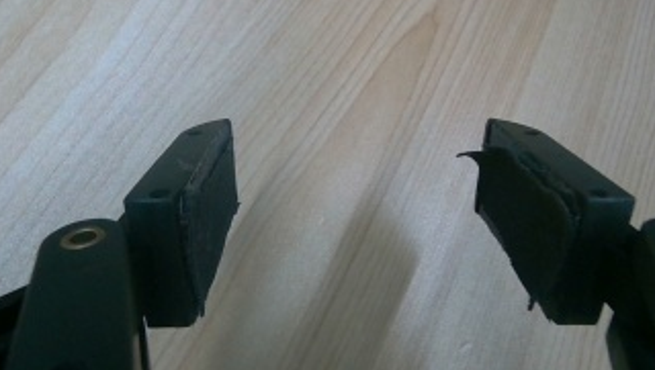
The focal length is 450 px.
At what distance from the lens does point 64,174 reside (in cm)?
11.3

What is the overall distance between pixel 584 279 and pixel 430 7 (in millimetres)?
109

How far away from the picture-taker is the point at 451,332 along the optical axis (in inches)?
4.71

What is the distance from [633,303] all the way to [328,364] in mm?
69

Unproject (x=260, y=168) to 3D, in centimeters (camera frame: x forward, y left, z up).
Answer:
(12.3, 1.8, 0.5)

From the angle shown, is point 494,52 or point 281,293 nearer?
point 281,293

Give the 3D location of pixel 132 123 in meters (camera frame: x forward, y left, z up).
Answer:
(0.120, 0.053, 0.017)

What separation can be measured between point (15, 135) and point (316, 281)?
0.09 metres

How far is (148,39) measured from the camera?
12.8 cm

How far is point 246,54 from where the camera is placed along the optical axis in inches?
5.21

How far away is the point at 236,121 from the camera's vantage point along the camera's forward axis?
126 mm

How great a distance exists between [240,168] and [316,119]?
27 millimetres

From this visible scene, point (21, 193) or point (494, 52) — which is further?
point (494, 52)

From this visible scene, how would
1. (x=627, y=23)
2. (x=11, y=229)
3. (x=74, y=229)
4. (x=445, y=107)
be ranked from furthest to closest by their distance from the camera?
(x=627, y=23) → (x=445, y=107) → (x=11, y=229) → (x=74, y=229)

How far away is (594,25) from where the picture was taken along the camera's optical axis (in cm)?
16.4

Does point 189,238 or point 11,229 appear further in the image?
point 11,229

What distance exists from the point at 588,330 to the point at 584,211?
0.08 m

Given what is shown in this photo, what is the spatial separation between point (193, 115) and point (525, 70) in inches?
4.38

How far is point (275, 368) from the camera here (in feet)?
0.36

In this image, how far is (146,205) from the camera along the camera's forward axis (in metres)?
0.07

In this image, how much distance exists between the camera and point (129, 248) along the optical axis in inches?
2.84

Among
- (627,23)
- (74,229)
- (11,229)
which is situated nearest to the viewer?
(74,229)

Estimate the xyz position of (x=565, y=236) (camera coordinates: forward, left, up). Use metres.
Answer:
(0.073, -0.039, -0.008)
